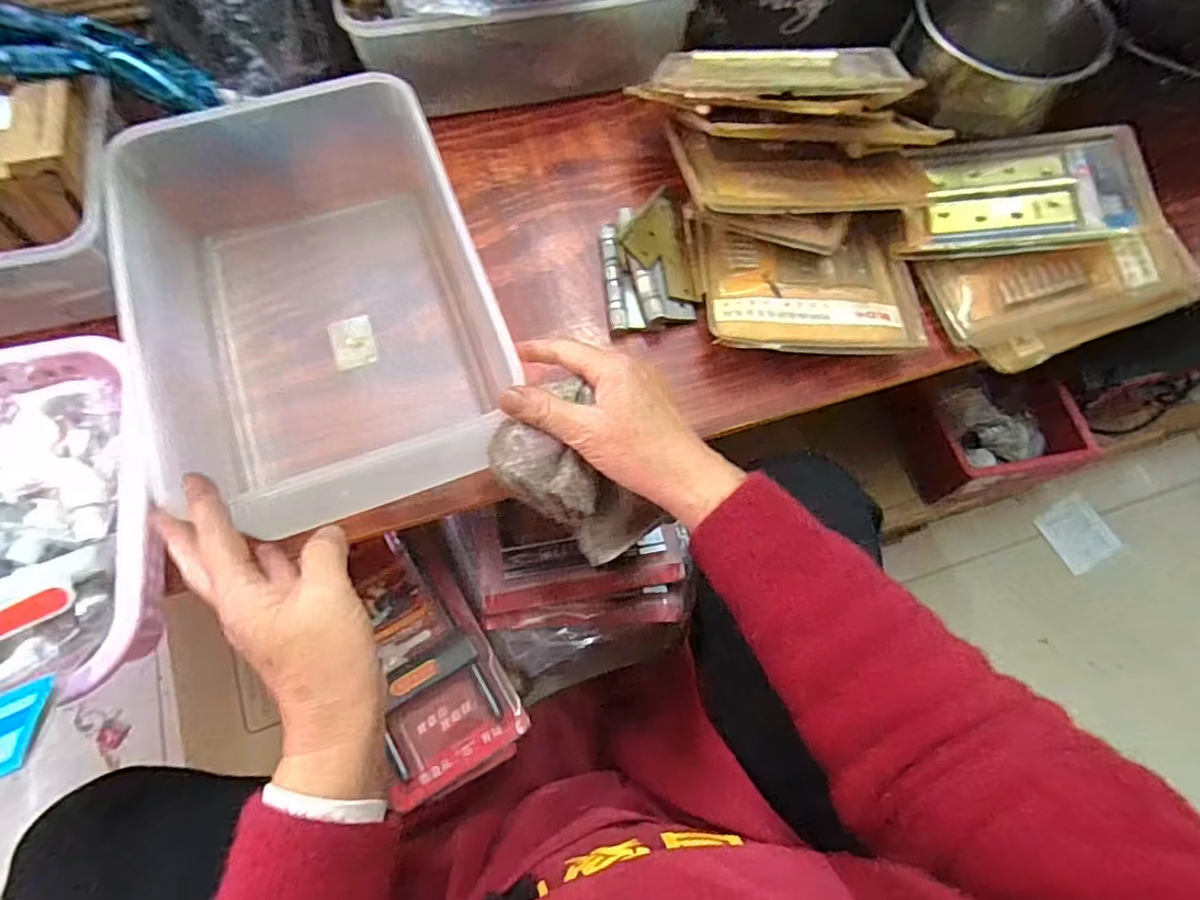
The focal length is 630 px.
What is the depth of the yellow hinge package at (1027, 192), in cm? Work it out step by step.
Opposite edges: (901, 213), (1151, 181)
True size ≈ 20.2 cm
Size in the image = √((1151 − 901)² + (213 − 181)²) = 252 px
Distance = focal length × true size / size in the image = 630 × 20.2 / 252 = 50.5 cm
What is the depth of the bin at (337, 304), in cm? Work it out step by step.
Opposite edges: (260, 98), (358, 515)
True size ≈ 31.4 cm
Size in the image = √((358 − 260)² + (515 − 98)²) = 428 px
Distance = focal length × true size / size in the image = 630 × 31.4 / 428 = 46.2 cm
